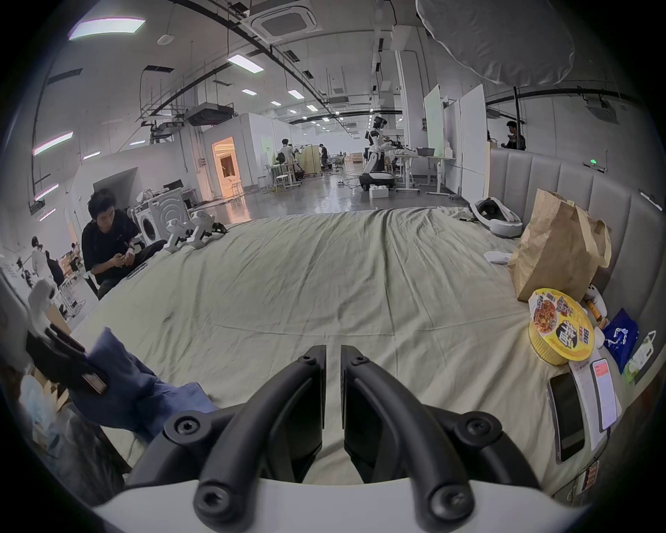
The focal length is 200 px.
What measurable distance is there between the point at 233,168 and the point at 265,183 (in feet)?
4.950

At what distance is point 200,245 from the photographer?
0.826 m

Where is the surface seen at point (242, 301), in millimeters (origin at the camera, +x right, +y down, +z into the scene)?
(-217, 82, 439)

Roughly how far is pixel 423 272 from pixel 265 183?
6.926m

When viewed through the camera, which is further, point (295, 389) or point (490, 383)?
point (490, 383)

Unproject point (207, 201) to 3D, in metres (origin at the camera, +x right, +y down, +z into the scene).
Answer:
(-4.612, -2.406, 6.075)

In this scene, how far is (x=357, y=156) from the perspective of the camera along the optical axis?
18.973ft

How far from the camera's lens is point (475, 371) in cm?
22.7

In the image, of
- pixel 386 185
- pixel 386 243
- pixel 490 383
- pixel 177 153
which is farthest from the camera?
pixel 177 153

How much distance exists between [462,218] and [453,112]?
10.757 feet

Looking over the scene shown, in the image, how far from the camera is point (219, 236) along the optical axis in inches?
35.88

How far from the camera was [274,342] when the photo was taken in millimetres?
331

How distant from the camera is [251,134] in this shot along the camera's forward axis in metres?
5.354

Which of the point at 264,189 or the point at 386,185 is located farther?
the point at 264,189

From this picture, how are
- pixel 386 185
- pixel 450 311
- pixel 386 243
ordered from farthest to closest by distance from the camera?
pixel 386 185 > pixel 386 243 > pixel 450 311

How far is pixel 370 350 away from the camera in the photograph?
30.1 centimetres

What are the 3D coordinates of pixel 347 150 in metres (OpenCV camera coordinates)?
(0.479, -3.961, 5.973)

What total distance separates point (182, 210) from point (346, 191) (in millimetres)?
3172

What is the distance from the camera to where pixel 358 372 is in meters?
0.079

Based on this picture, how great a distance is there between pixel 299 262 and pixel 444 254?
16.79 inches

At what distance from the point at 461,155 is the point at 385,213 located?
9.485ft

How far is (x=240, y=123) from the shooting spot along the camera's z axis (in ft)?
16.926

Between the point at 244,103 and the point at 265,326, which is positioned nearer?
the point at 265,326
